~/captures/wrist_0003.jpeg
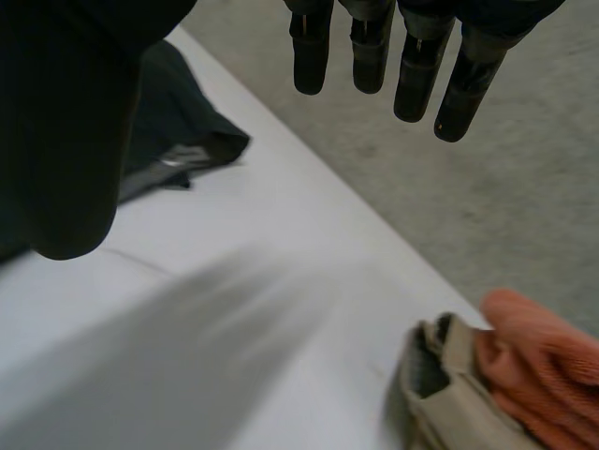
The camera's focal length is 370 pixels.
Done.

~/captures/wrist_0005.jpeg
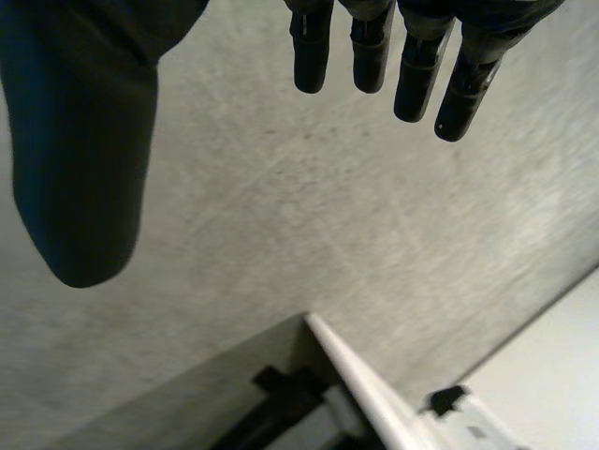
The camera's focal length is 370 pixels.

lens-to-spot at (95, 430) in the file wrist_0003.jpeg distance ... 15.7 centimeters
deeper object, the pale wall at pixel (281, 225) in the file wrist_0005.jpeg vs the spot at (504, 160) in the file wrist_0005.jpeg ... the spot at (504, 160) in the file wrist_0005.jpeg
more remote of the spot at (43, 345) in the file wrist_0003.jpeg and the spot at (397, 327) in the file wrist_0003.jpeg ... the spot at (397, 327) in the file wrist_0003.jpeg
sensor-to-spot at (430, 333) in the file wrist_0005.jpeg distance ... 145.9 centimeters
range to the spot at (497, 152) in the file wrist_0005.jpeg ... 109.7 centimeters
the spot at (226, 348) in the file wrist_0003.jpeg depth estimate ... 23.3 centimeters
